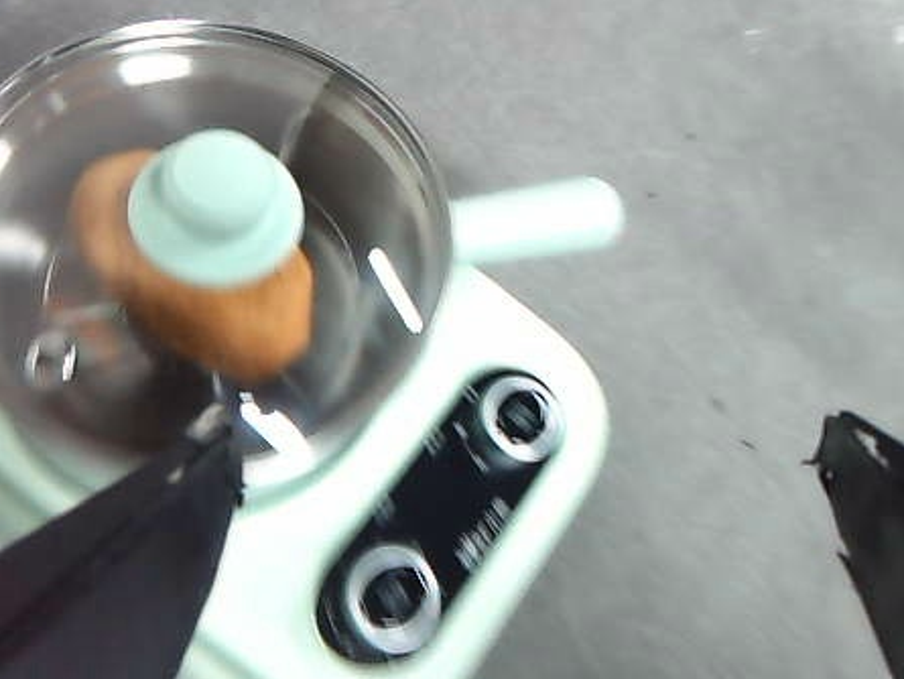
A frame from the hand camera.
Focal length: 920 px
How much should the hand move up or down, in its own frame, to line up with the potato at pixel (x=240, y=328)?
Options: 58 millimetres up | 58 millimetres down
58 millimetres down

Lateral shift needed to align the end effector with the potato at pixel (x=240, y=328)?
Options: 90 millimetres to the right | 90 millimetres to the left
90 millimetres to the left

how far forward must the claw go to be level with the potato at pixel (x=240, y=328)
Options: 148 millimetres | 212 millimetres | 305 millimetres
148 millimetres

